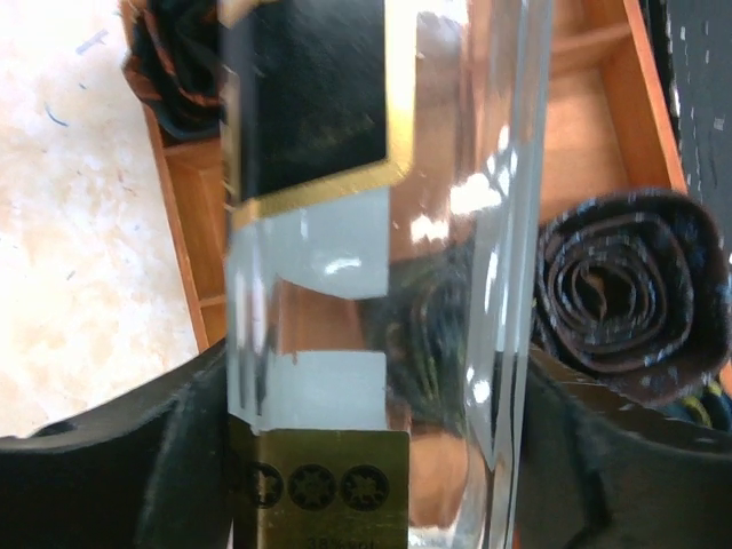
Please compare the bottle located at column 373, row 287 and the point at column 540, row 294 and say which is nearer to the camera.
bottle located at column 373, row 287

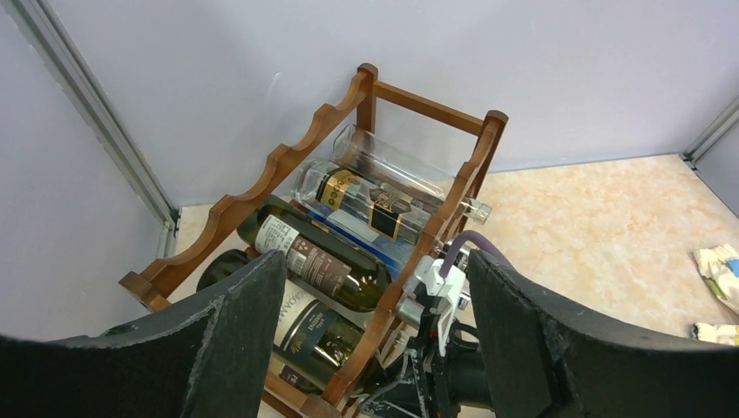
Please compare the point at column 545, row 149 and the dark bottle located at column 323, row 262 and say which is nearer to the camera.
dark bottle located at column 323, row 262

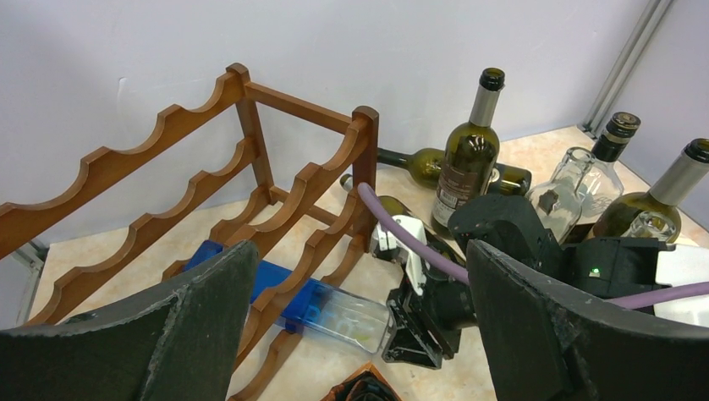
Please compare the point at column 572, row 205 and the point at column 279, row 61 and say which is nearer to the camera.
point at column 572, row 205

